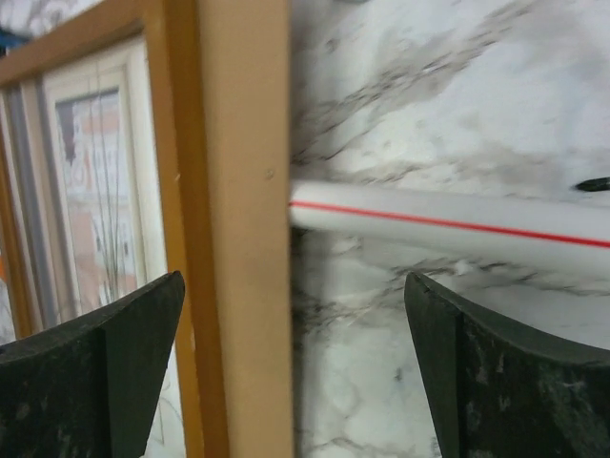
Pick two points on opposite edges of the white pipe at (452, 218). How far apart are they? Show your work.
Physical span ≈ 2.3 cm
Edges: (448, 251), (455, 195)
Apparent span = sqrt((455 - 448)^2 + (251 - 195)^2) = 56 px
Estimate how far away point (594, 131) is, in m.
0.139
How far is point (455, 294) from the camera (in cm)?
11.5
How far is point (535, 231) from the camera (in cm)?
13.0
